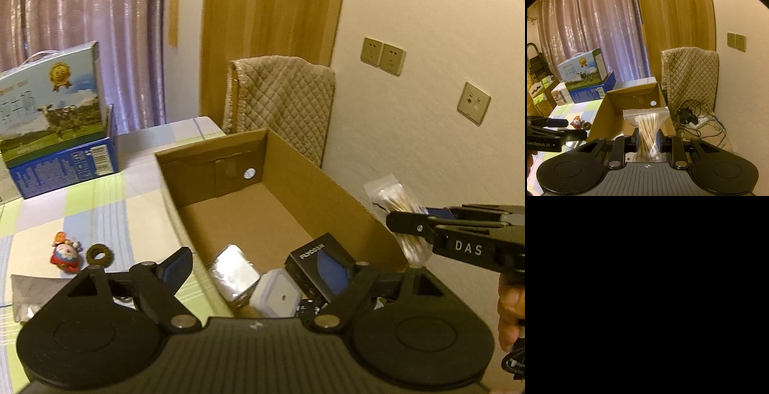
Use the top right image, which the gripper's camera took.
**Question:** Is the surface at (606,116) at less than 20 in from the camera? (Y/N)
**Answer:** Y.

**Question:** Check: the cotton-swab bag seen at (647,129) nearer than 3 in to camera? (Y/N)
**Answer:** N.

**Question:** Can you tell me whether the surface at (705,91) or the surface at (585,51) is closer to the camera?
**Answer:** The surface at (705,91).

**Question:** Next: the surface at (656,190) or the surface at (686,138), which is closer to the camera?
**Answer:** The surface at (656,190).

